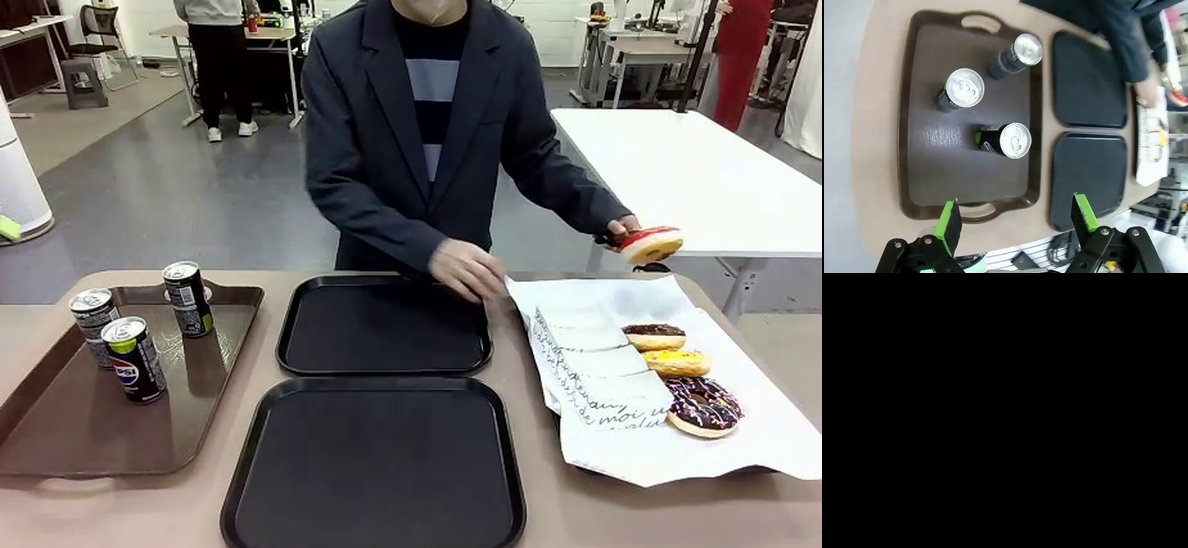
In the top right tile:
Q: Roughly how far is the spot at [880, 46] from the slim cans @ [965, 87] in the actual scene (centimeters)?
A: 20.6 centimeters
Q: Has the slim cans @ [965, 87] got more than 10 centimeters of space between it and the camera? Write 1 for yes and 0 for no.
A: 1
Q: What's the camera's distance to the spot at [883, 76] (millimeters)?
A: 300 millimeters
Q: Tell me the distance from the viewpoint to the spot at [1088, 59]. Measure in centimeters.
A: 53.2 centimeters
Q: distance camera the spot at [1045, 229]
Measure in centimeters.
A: 49.8 centimeters
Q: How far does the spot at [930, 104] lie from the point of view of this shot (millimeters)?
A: 345 millimeters
